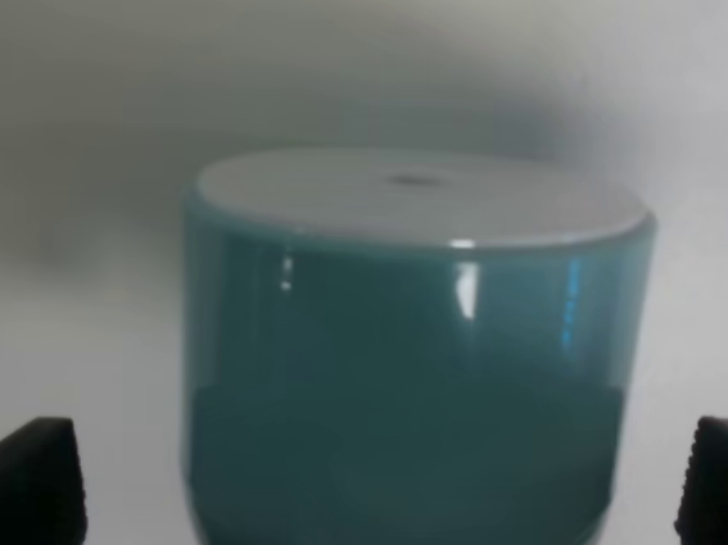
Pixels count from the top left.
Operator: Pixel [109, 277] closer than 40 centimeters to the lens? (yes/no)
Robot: Yes.
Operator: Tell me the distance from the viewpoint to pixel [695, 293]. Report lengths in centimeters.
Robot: 16 centimeters.
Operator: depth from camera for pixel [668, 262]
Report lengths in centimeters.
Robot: 16 centimeters.
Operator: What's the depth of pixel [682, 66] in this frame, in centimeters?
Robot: 15 centimeters.
